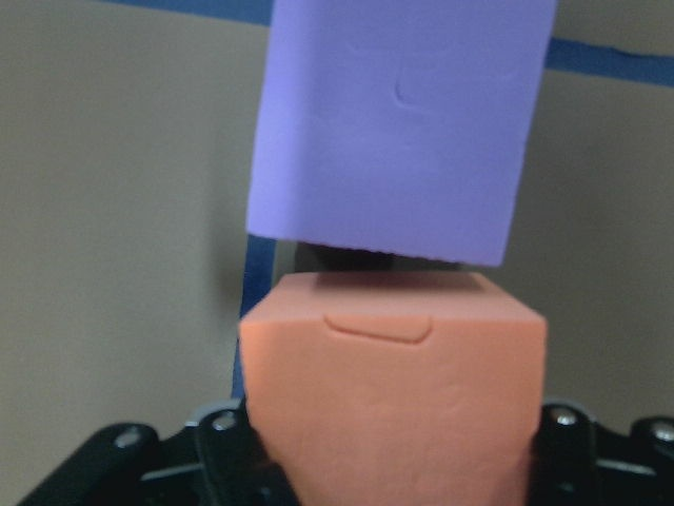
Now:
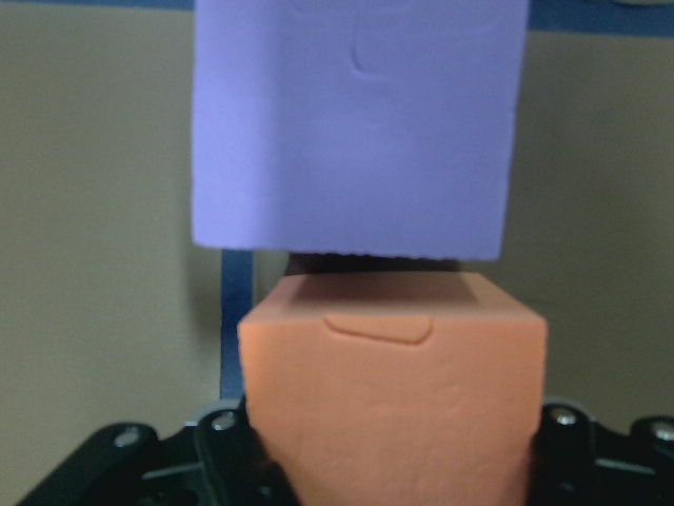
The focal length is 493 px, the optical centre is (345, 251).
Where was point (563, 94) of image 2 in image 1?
[564, 126]
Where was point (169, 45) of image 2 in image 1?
[218, 50]
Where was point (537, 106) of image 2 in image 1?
[540, 135]
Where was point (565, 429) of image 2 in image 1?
on the gripper
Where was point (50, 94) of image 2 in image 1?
[105, 83]
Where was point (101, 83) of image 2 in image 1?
[153, 78]
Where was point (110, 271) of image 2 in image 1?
[144, 247]
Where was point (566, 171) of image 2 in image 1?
[560, 194]
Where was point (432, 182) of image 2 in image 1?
[451, 199]
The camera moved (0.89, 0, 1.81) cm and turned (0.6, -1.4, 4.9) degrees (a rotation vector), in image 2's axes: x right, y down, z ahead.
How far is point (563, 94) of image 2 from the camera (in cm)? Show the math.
In image 1: (564, 126)
Lens distortion: small
Corrected for the turn = (564, 126) rotated by (-0.6, 1.4, -4.9) degrees = (567, 111)
Shift in y = 111 - 94 = 17 px
Pixels from centre = 111 - 251 = -140 px
Depth = (focal length · move down - pixels from centre · move ahead) / shift = (493 · 0 - (-140) · 1.81) / 17 = (0 - (-253.4)) / 17 = 253.4 / 17 = 14.9 cm
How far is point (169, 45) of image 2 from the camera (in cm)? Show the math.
In image 1: (218, 50)
Lens distortion: small
Corrected for the turn = (218, 50) rotated by (-0.6, 1.4, -4.9) degrees = (215, 68)
Shift in x = 215 - 169 = 46 px
Pixels from centre = 215 - 345 = -130 px
Depth = (focal length · move right - pixels from centre · move ahead) / shift = (493 · 0.89 - (-130) · 1.81) / 46 = (438.77 - (-235.3)) / 46 = 674.07 / 46 = 14.7 cm
